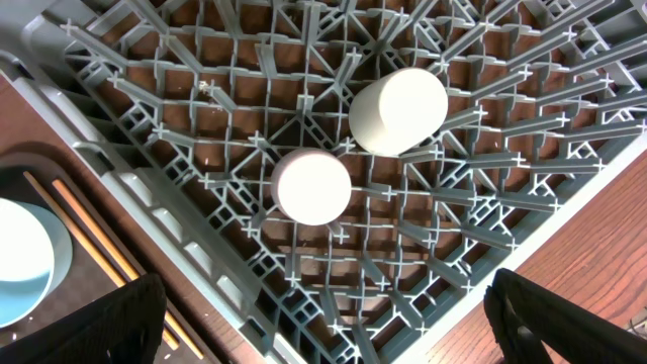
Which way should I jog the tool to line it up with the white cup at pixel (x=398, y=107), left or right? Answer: Right.
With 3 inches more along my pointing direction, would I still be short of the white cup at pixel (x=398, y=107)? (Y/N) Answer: Y.
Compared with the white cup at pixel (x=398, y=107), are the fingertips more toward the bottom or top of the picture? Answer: Bottom.
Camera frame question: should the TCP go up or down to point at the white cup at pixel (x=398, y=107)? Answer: Up.
